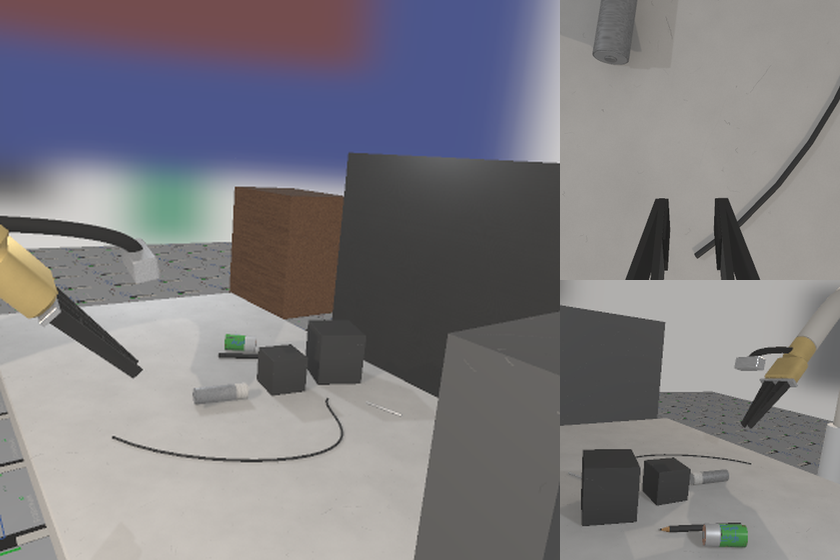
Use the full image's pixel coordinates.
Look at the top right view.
left/right shift for the battery (cm) = left by 4.1
fingers to the battery forward along the tool axis (cm) = 12.9
